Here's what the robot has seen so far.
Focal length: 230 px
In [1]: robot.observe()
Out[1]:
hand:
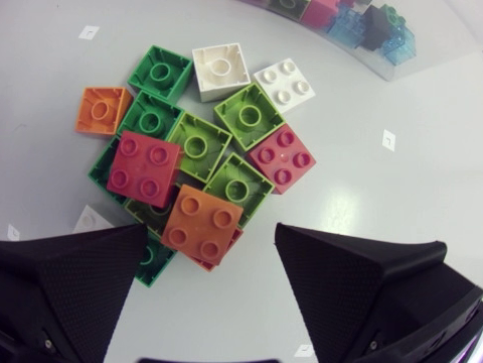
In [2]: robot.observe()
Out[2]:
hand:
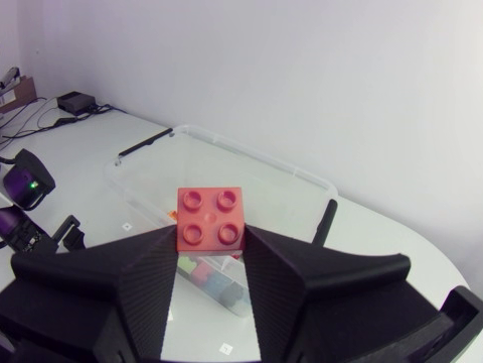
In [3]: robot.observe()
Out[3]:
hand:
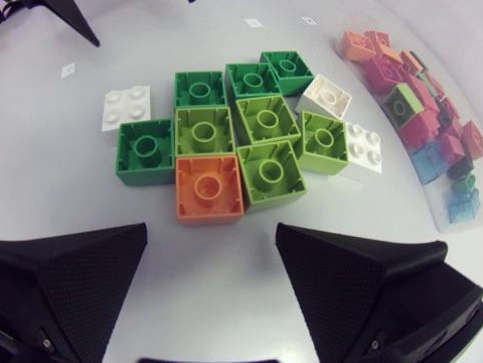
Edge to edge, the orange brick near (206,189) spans 3.2cm.
